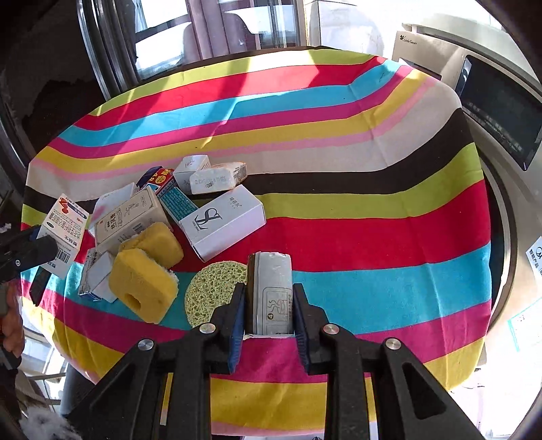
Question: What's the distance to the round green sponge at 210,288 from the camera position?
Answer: ~7.0 in

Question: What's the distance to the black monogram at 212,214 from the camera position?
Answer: ~8.1 in

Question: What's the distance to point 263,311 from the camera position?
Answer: ~3.8 in

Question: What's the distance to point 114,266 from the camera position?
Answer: ~6.0 in

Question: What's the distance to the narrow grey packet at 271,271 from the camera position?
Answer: ~4.3 in

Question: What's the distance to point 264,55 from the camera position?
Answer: ~13.0 in

